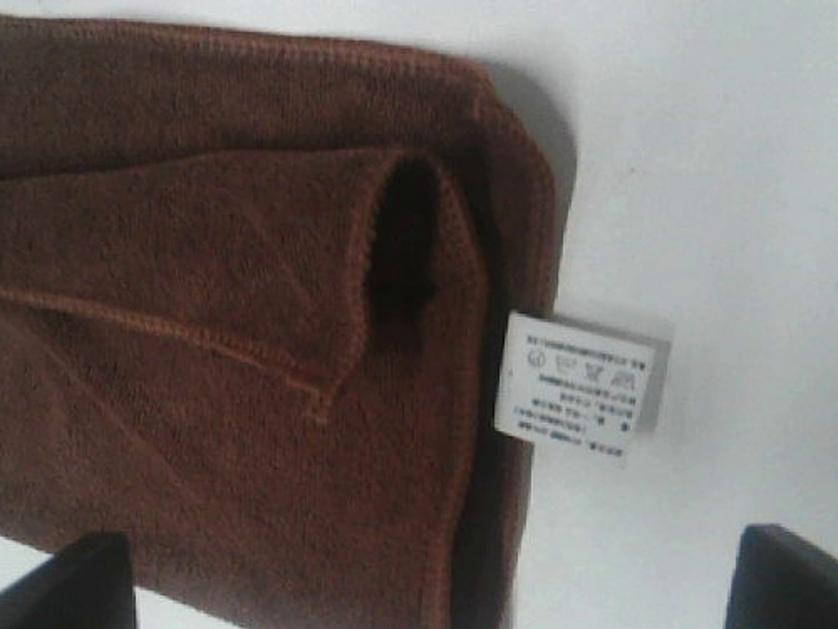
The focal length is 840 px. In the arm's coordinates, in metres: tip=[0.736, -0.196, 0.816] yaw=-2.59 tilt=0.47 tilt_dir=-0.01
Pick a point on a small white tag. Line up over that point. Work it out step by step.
Small white tag: at (582, 391)
Spot straight below the gripper: (543, 485)
Offset right in the picture ≈ 0.009 m
Offset up in the picture ≈ 0.022 m
Picture right, in the arm's axes = (cos(yaw), sin(yaw)) = (cos(-2.59), sin(-2.59)) = (-0.852, -0.524)
Picture up, in the arm's axes = (-sin(yaw), cos(yaw)) = (0.524, -0.852)
Move = offset right * picture right + offset up * picture up = 0.009 * (-0.852, -0.524) + 0.022 * (0.524, -0.852) = (0.004, -0.023) m
Target = tip + move = (0.736, -0.196) + (0.004, -0.023) = (0.740, -0.219) m
Distance to move = sqrt(0.004^2 + (-0.023)^2) = 0.023 m
Lined up already (within 0.02 m)? 0.023 >= 0.02, so no
